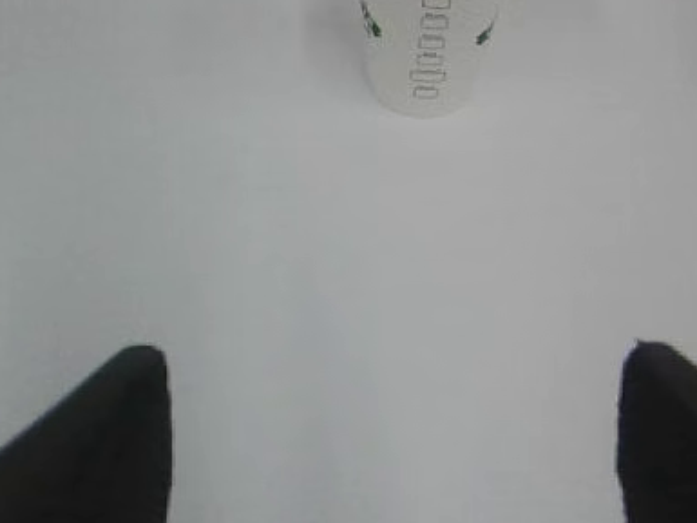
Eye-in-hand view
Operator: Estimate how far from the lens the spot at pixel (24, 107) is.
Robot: 464mm
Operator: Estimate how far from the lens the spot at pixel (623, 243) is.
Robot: 420mm
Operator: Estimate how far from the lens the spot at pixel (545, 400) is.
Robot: 378mm
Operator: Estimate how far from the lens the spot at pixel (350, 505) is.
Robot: 355mm
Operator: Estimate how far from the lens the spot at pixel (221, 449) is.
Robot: 367mm
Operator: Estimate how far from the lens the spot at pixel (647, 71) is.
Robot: 480mm
